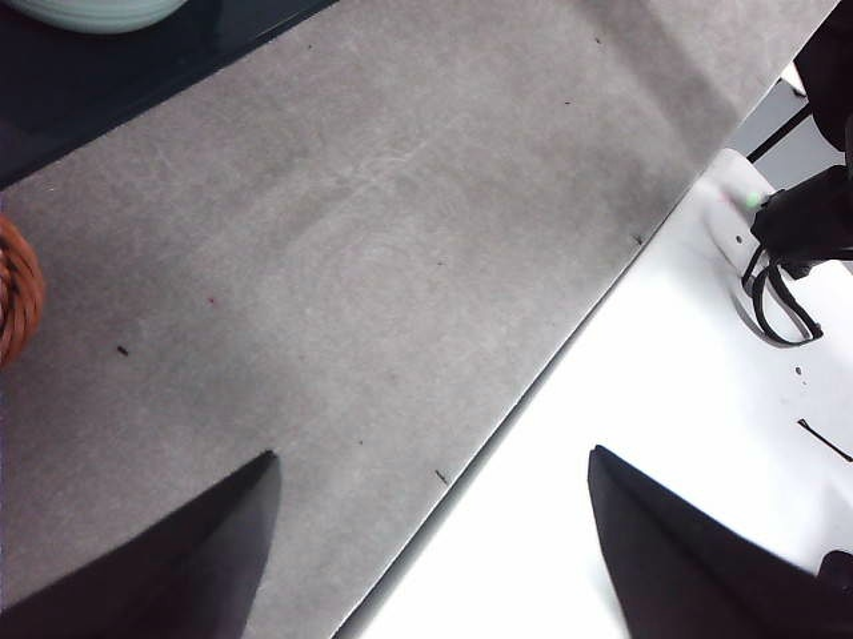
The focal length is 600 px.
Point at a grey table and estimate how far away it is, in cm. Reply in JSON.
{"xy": [373, 253], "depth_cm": 32.3}
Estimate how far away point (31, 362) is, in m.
0.243
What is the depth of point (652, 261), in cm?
41.4
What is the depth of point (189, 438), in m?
0.260
